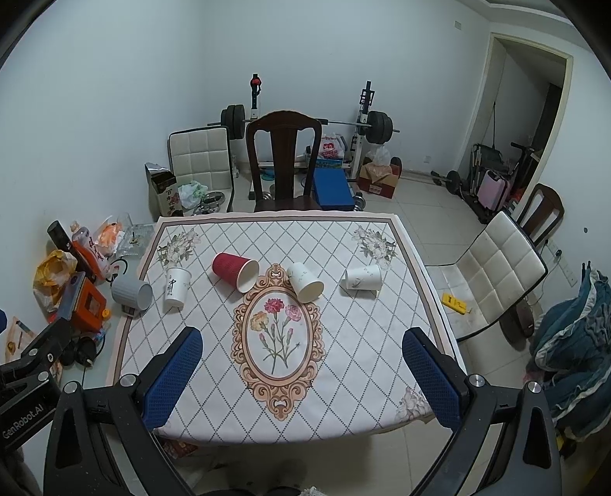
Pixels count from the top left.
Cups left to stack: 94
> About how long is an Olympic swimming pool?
An Olympic swimming pool is 50 metres long.
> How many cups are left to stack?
94 cups.
> Could you check if the patterned tablecloth at 343,346 is closer to the camera than 40 cm? True or false?
False.
> camera to the dark wooden chair at 283,160 distance pls
Report lengths in cm.
Approx. 133.4 cm.
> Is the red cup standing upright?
No, it's lying on its side.
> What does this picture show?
A room with several cups on a cloth-covered table, chairs around it, a barbell on a rack behind, and two gripper jaws in front.
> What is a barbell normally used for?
Lifting weights for exercise.
